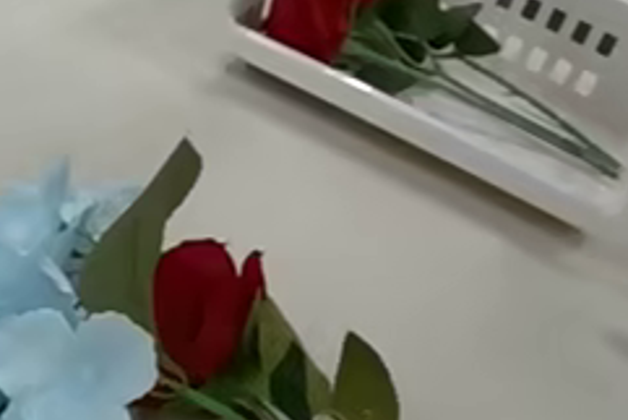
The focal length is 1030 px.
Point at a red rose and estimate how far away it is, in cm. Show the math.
Position in the image: (204, 309)
Edge pixels: (209, 241), (209, 379)
Size in the image = 379 - 241 = 138 px
Actual size ≈ 6.6 cm
Distance = focal length · actual size / size in the image = 1030 · 6.6 / 138 = 49.3 cm
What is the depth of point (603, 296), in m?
0.699
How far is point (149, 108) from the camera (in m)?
0.717
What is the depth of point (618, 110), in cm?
92.0
